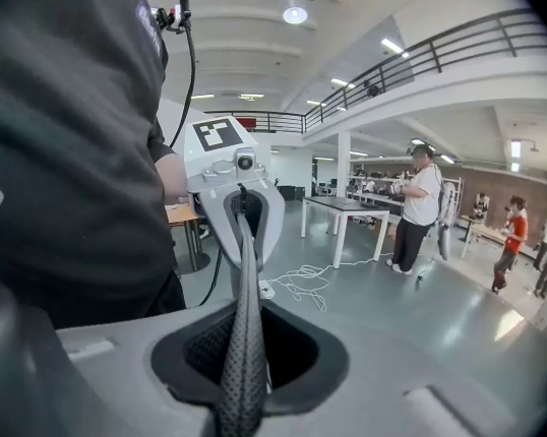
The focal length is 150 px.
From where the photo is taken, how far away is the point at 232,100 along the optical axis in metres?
6.298

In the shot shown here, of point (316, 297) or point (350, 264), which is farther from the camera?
point (350, 264)

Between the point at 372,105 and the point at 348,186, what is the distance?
182.8cm

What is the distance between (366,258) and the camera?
5.961 ft

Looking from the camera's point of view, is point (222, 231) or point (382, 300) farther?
point (382, 300)

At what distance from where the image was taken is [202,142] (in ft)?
0.556

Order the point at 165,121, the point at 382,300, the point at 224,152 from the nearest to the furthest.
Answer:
1. the point at 224,152
2. the point at 382,300
3. the point at 165,121

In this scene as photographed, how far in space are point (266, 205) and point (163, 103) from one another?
14.010ft

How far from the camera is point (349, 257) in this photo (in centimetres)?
185.3

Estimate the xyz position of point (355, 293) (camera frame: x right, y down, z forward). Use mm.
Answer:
(739, 654, 1219)

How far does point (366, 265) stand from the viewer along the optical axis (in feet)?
5.435

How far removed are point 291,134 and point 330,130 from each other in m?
1.691

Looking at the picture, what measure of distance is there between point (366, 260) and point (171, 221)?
2.179 meters

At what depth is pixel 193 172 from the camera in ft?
0.574

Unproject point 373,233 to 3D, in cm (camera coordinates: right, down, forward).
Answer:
(196.8, 27.9, 277.2)

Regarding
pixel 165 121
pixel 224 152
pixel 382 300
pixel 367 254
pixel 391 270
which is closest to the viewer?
pixel 224 152

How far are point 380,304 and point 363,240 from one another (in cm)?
152.4

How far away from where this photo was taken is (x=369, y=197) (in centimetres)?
280.4

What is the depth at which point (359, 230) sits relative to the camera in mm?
2910

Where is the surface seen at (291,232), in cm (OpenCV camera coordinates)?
(31.9, 24.4, 272.4)

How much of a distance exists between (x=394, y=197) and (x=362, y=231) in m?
0.872

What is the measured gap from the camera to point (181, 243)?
208.4 cm

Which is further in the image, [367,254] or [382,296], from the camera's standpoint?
[367,254]
